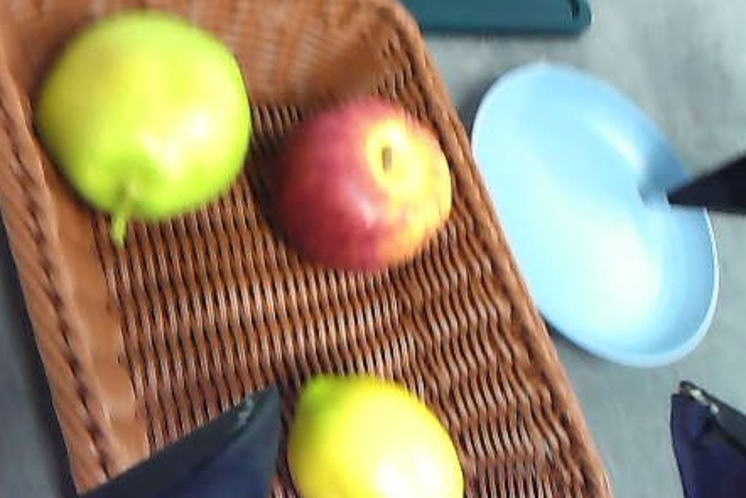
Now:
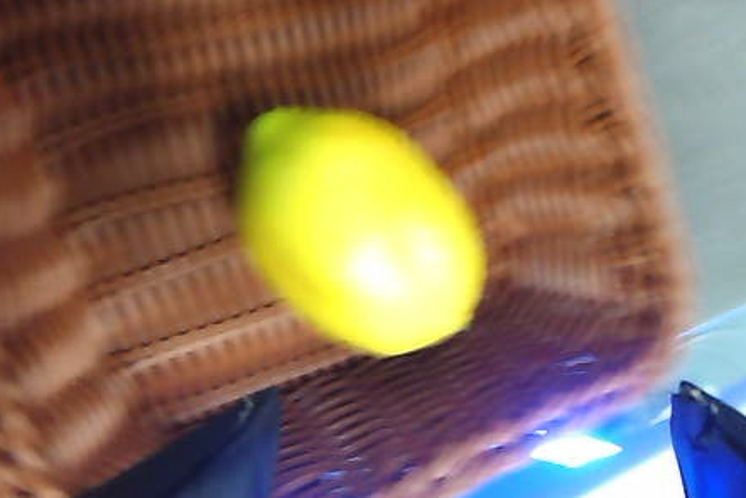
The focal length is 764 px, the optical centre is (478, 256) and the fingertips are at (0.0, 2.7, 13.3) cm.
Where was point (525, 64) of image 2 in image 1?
[481, 339]
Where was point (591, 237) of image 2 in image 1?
[535, 461]
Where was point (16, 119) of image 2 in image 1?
[133, 398]
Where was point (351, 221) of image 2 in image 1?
[379, 447]
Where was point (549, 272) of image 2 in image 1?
[507, 496]
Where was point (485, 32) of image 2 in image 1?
[452, 319]
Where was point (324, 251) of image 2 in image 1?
[359, 469]
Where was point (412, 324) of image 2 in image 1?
out of view
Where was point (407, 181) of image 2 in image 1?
[414, 419]
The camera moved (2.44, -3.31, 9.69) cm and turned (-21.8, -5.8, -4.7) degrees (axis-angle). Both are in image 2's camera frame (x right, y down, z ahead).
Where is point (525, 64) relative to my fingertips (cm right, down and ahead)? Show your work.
In image 1: (481, 339)
Lens distortion: small
With the camera's turn undone = (481, 339) rotated by (21.8, 5.8, 4.7) degrees = (566, 46)
Disparity in x = 566 - 525 = 41 px
Pixels from centre = 566 - 478 = 88 px
Depth = (focal length · move right - pixels from centre · move ahead) / disparity = (764 · 2.44 - 88 · 9.69) / 41 = (1864.16 - 852.72) / 41 = 1011.44 / 41 = 24.7 cm
Right of the camera = (x - centre x) · depth / focal length = (525 - 478) · 24.7 / 764 = 1.5 cm
Down from the camera = (y - centre y) · depth / focal length = (64 - 256) · 24.7 / 764 = -6.2 cm
From the fingertips = (right, down, depth) - fingertips = (1.5, -6.2, 24.7) - (0.0, 2.7, 13.3) = (1.5, -8.9, 11.4) cm
Is that point where the fingertips would close? no
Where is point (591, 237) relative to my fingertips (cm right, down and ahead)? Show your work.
In image 1: (535, 461)
Lens distortion: small
With the camera's turn undone = (535, 461) rotated by (21.8, 5.8, 4.7) degrees = (607, 173)
Disparity in y = 173 - 237 = -64 px
Pixels from centre = 173 - 256 = -83 px
Depth = (focal length · move down - pixels from centre · move ahead) / disparity = (764 · (-3.31) - (-83) · 9.69) / (-64) = (-2528.84 - (-804.27)) / (-64) = -1724.57 / (-64) = 26.9 cm
Right of the camera = (x - centre x) · depth / focal length = (591 - 478) · 26.9 / 764 = 4.0 cm
Down from the camera = (y - centre y) · depth / focal length = (237 - 256) · 26.9 / 764 = -0.7 cm
From the fingertips = (right, down, depth) - fingertips = (4.0, -0.7, 26.9) - (0.0, 2.7, 13.3) = (4.0, -3.4, 13.6) cm
Is that point where the fingertips would close? no
